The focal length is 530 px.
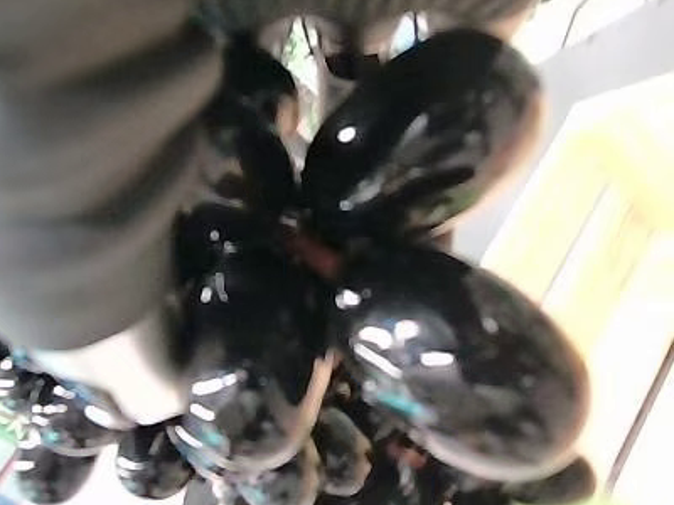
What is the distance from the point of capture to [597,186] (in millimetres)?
434

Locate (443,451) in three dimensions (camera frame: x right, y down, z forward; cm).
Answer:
(1.2, 2.2, 5.7)

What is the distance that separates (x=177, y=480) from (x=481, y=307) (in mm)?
75

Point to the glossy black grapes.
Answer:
[413,327]

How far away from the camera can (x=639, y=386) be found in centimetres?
38.3

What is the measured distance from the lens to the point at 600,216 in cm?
43.2

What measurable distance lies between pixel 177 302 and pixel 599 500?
176 mm

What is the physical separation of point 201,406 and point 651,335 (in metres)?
0.415

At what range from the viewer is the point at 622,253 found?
0.435 m

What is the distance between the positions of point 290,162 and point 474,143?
0.92 inches

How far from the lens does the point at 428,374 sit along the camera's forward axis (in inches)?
2.11

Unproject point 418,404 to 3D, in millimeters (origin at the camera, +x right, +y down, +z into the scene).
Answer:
(8, 16, 54)

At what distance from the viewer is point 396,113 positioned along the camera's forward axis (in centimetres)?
5.8

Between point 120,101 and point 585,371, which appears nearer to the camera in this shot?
point 120,101

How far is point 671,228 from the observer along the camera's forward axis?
430mm

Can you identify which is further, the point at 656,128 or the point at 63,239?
the point at 656,128

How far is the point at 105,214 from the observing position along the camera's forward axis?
0.043 m
